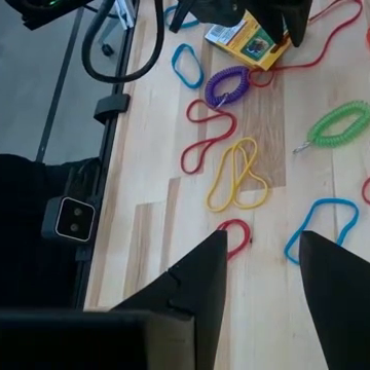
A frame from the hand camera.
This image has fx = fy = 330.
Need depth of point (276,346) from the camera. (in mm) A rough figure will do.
about 257mm

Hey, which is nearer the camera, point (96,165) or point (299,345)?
point (299,345)

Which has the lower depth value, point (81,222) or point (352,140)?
point (352,140)

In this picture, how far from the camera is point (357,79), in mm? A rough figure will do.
about 295mm

